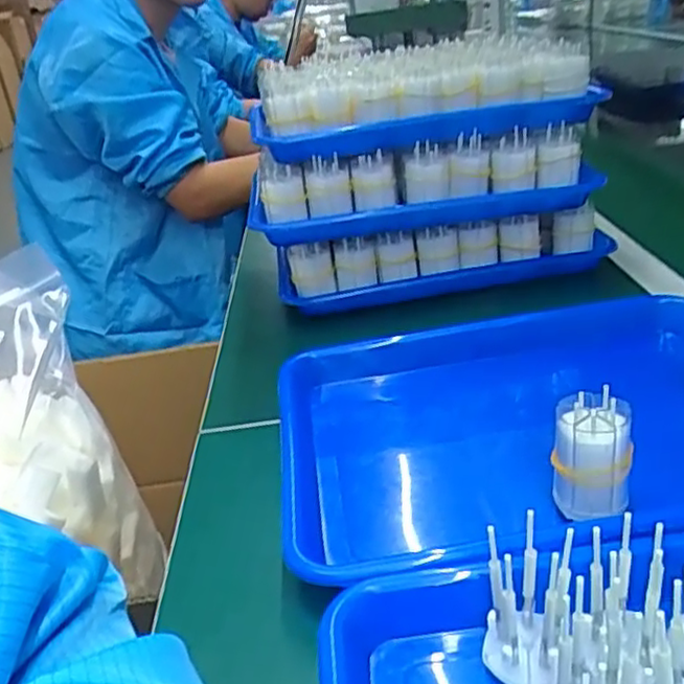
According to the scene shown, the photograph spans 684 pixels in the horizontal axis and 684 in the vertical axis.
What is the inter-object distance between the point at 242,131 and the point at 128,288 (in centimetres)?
44.0

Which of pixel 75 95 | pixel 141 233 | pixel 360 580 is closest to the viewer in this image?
pixel 360 580

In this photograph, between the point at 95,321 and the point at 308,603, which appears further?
the point at 95,321

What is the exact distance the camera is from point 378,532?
40.4 centimetres

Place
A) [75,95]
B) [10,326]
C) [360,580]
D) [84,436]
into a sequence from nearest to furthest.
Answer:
[360,580] → [10,326] → [84,436] → [75,95]

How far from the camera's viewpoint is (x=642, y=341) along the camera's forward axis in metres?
0.557

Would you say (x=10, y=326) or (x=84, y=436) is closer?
(x=10, y=326)

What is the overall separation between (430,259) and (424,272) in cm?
1.4

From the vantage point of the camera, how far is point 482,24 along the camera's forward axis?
1.193 meters

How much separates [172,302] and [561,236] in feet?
2.241

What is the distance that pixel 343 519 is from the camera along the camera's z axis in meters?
0.434

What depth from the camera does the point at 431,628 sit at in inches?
13.33

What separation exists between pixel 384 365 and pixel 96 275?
741 millimetres

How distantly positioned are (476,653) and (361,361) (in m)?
0.275

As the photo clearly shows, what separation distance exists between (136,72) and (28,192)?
11.32 inches

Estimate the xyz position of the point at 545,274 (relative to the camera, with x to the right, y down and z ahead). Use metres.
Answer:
(0.199, -0.066, 0.695)

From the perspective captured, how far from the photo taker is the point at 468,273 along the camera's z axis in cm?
68.0

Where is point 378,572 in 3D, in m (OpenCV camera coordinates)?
(0.018, 0.114, 0.350)

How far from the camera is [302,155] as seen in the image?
2.135 feet

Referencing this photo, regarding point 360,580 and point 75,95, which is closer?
point 360,580

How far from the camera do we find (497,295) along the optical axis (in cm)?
68.8

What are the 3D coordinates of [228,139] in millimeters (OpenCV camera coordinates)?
(-236, -421, 1476)

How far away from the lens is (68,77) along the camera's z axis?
3.422 feet
